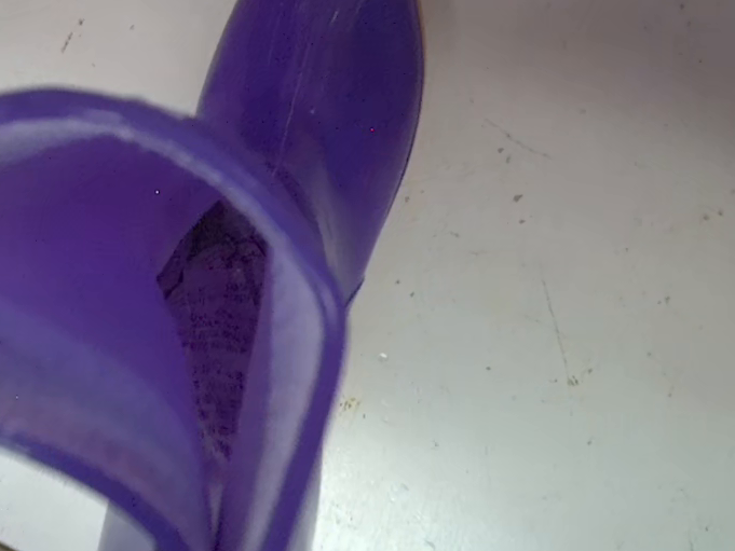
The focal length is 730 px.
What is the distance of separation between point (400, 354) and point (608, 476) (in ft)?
0.313

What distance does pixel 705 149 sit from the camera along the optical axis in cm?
34.0

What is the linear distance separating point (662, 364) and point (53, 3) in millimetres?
311

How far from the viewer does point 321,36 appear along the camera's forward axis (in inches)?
10.78

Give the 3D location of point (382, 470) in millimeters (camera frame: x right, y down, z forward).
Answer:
(2, 76, 344)

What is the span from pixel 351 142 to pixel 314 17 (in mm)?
48

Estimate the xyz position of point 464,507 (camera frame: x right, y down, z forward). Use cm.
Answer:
(3.7, 8.9, 34.8)

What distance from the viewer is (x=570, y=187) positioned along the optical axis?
33.8 cm

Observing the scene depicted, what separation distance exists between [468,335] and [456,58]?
0.114 m

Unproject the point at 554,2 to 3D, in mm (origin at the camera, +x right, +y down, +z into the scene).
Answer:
(81, -115, 330)

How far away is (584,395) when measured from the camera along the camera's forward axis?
1.138 ft

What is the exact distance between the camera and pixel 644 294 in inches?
13.57

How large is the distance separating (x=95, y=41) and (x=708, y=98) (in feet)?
0.900

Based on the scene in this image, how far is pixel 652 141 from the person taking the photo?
0.339 metres

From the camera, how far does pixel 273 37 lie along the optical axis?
0.903ft

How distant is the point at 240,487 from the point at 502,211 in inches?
10.60

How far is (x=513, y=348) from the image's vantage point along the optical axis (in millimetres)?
343

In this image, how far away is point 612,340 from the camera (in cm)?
34.6
